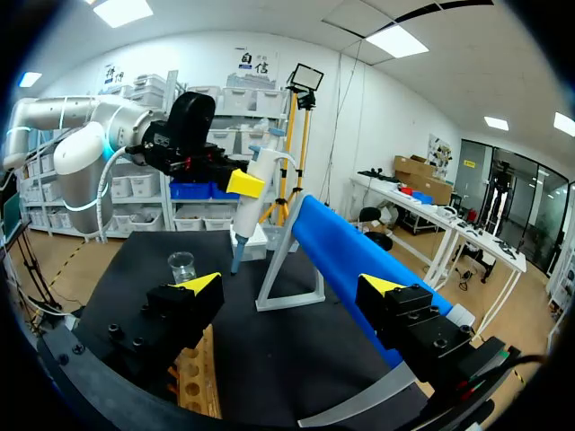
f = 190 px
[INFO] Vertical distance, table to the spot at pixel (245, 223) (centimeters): 24.2
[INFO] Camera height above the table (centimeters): 35.4
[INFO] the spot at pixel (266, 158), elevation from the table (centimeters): 32.9
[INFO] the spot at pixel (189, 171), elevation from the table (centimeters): 31.1
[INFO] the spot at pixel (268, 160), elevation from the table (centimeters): 32.7
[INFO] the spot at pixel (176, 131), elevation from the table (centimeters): 36.1
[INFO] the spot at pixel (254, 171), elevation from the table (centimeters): 31.3
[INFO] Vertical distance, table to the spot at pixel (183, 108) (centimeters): 38.9
